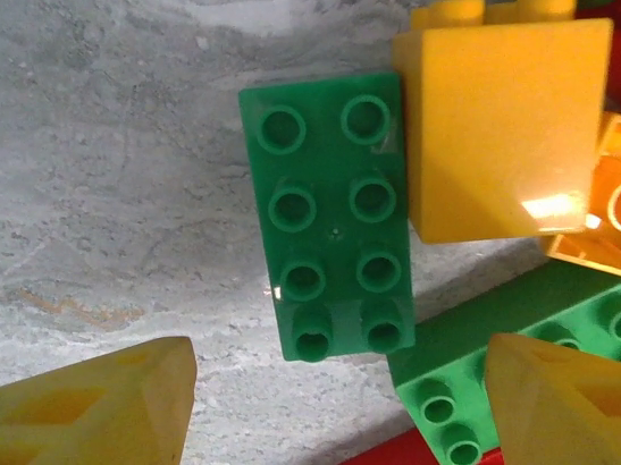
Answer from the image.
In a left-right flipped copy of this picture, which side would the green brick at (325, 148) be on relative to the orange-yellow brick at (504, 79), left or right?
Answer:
right
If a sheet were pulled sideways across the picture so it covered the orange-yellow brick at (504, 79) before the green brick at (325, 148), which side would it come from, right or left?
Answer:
right
